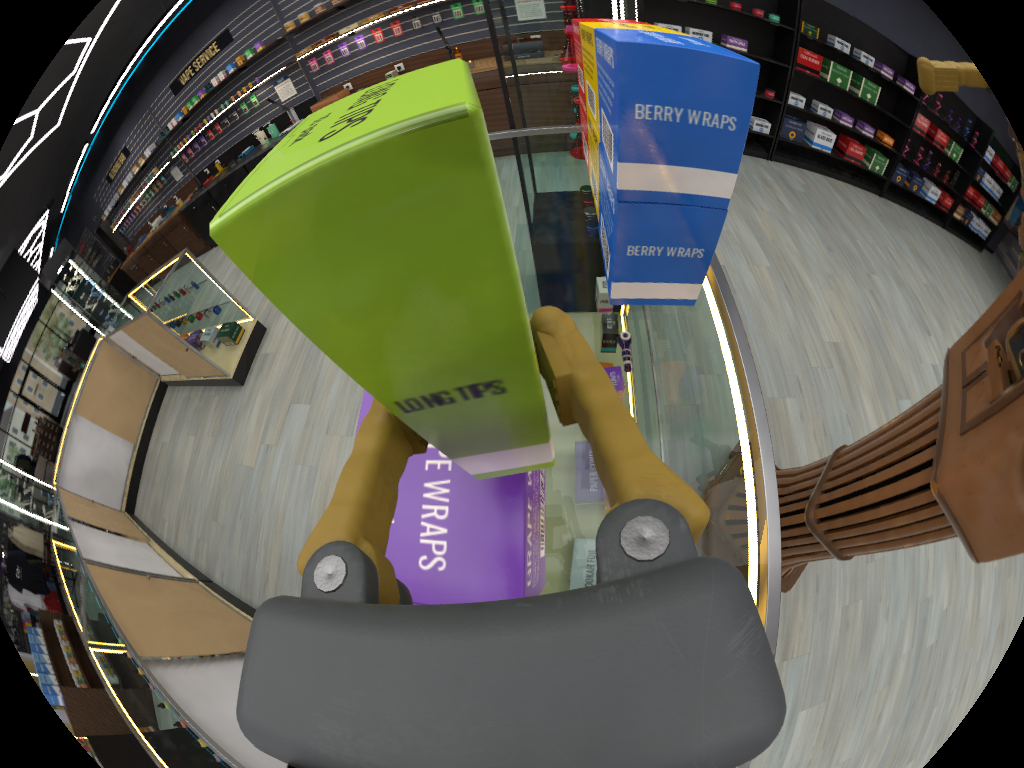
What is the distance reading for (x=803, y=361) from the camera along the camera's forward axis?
131.1cm

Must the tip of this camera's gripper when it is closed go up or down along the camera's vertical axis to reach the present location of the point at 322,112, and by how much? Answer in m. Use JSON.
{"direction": "up", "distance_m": 0.045}

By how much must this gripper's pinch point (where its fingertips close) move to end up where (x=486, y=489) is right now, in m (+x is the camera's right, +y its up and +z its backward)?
(-0.003, -0.072, -0.052)

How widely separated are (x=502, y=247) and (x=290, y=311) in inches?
1.38

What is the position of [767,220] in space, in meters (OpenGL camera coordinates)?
(1.890, 1.209, -1.800)

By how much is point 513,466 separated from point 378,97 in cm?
13.6

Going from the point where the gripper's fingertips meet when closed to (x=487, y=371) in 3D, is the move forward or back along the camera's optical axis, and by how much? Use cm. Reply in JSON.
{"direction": "back", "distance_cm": 6.4}

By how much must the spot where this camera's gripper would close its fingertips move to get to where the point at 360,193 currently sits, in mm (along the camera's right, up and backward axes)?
(-6, 11, 103)

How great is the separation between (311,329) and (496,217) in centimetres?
3.6

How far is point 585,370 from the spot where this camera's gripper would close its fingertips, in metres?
0.050

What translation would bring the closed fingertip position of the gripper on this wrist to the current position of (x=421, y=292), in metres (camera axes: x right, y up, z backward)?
(-0.002, 0.002, 0.087)

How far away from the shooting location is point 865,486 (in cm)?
37.3

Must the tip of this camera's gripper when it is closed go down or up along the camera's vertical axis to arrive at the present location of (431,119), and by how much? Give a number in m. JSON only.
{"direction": "up", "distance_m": 0.016}

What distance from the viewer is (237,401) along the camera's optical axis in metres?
1.829

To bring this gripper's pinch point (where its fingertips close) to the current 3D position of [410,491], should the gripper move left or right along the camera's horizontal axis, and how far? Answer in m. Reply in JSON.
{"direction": "left", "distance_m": 0.051}

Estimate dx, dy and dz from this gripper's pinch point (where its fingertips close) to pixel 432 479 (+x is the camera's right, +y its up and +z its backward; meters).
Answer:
(-0.037, -0.069, -0.060)

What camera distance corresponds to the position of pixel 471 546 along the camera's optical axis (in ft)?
0.568

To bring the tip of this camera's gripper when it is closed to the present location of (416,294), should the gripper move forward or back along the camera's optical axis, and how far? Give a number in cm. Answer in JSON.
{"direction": "back", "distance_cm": 8.6}

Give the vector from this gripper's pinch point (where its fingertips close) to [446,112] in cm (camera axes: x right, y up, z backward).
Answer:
(0.5, 1.6, 10.8)

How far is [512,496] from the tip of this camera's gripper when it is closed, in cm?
8.9
